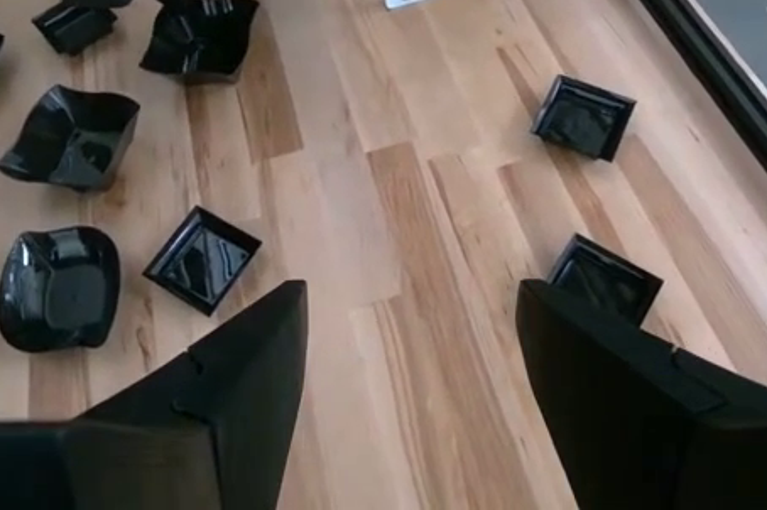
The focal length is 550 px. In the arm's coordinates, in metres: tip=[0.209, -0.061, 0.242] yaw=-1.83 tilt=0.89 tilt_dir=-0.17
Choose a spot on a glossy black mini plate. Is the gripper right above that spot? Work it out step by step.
Glossy black mini plate: pixel (592, 272)
Going straight down, the gripper lands at: (430, 448)
Offset right in the picture ≈ 0.112 m
Offset up in the picture ≈ 0.104 m
Picture right, in the arm's axes = (cos(yaw), sin(yaw)) = (cos(-1.83), sin(-1.83)) = (-0.256, -0.967)
Picture up, in the arm's axes = (-sin(yaw), cos(yaw)) = (0.967, -0.256)
Move = offset right * picture right + offset up * picture up = 0.112 * (-0.256, -0.967) + 0.104 * (0.967, -0.256) = (0.072, -0.135) m
Goal = tip + move = (0.209, -0.061) + (0.072, -0.135) = (0.281, -0.196) m
Length of the move = sqrt(0.072^2 + (-0.135)^2) = 0.153 m
Lined up (within 0.02 m)? 0.153 >= 0.02, so no
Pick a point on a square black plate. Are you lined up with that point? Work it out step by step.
Square black plate: pixel (201, 259)
Going straight down, the gripper lands at: (430, 448)
Offset right in the picture ≈ -0.154 m
Offset up in the picture ≈ 0.123 m
Picture right, in the arm's axes = (cos(yaw), sin(yaw)) = (cos(-1.83), sin(-1.83)) = (-0.256, -0.967)
Picture up, in the arm's axes = (-sin(yaw), cos(yaw)) = (0.967, -0.256)
Move = offset right * picture right + offset up * picture up = -0.154 * (-0.256, -0.967) + 0.123 * (0.967, -0.256) = (0.158, 0.117) m
Goal = tip + move = (0.209, -0.061) + (0.158, 0.117) = (0.367, 0.056) m
Length of the move = sqrt(0.158^2 + 0.117^2) = 0.197 m
Lined up (within 0.02 m)? 0.197 >= 0.02, so no
